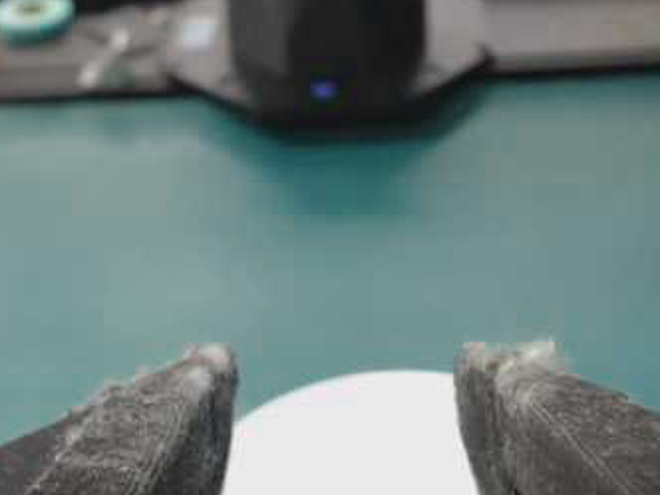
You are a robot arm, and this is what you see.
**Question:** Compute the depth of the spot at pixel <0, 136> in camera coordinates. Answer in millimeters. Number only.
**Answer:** 734

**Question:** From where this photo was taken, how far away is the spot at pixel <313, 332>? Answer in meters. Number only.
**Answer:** 0.585

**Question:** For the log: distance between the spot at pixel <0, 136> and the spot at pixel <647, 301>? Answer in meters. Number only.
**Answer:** 0.370

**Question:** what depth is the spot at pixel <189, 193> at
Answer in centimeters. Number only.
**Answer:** 68.0

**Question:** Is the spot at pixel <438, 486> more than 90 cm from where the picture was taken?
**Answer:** nope

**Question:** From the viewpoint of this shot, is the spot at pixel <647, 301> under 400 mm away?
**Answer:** nope

